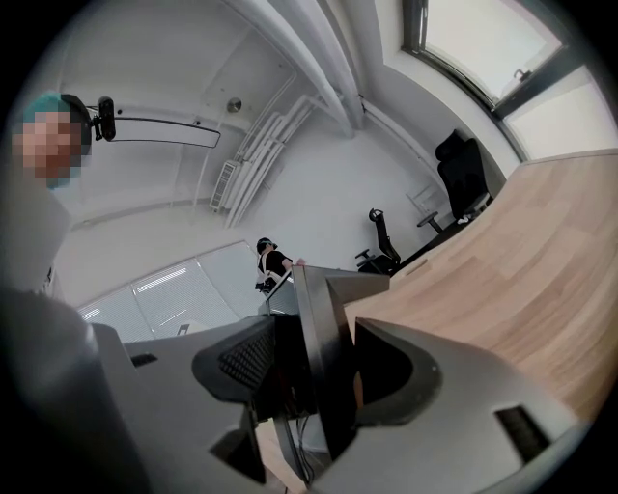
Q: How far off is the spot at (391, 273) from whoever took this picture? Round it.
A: 1.72 meters.
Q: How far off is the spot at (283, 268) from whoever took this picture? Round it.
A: 1.38 meters.
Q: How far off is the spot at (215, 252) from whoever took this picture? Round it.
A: 2.33 meters.
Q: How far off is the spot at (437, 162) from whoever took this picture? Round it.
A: 1.14 meters.
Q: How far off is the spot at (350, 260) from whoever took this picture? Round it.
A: 2.26 meters.
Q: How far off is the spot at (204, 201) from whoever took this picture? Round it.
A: 2.69 meters.
